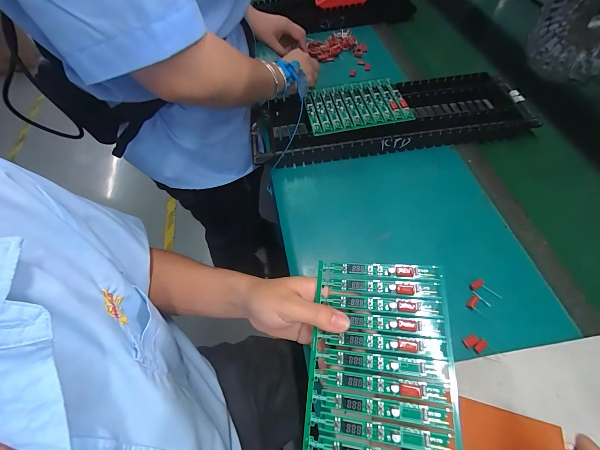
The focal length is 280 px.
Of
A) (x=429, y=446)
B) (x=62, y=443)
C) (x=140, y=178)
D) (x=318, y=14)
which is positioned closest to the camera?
(x=62, y=443)

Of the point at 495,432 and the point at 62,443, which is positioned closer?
the point at 62,443

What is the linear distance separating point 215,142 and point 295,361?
0.395m

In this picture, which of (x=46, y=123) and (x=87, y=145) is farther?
(x=87, y=145)

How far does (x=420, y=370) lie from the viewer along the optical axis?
0.240m

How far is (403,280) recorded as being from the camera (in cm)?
27.3

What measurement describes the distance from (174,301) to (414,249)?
0.331 meters

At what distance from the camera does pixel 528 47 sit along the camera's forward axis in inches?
19.42

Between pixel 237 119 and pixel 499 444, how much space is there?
0.489 metres

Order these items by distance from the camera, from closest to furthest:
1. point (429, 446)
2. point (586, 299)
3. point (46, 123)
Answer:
point (429, 446)
point (586, 299)
point (46, 123)

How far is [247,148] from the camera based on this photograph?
0.481m

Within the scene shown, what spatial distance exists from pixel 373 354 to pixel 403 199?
228 millimetres

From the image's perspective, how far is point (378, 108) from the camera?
458 mm

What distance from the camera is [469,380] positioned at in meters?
0.294

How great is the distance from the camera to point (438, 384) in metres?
0.233

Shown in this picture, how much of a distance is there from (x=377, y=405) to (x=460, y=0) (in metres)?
0.964

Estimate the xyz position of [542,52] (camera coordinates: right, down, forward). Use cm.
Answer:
(41.4, -29.5, 47.8)

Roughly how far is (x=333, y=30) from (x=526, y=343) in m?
0.694

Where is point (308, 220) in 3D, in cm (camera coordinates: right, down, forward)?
(1.3, -0.8, 42.6)

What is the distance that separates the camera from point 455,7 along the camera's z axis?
735mm

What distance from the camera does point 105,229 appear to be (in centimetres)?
31.3

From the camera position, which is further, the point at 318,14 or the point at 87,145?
the point at 87,145

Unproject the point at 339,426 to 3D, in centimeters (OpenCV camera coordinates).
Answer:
(3.3, 16.9, 23.6)
